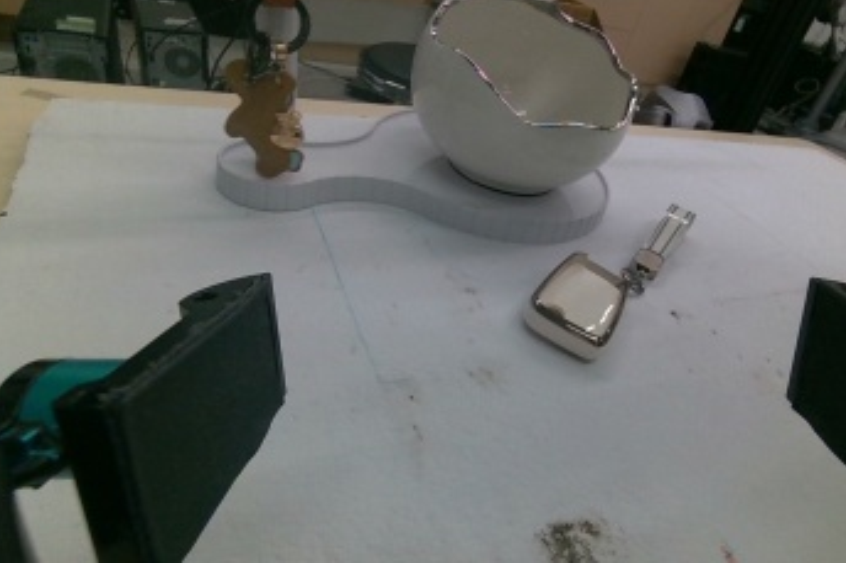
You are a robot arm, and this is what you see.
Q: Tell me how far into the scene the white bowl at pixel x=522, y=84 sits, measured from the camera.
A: about 15 in
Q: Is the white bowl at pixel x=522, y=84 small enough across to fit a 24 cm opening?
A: yes
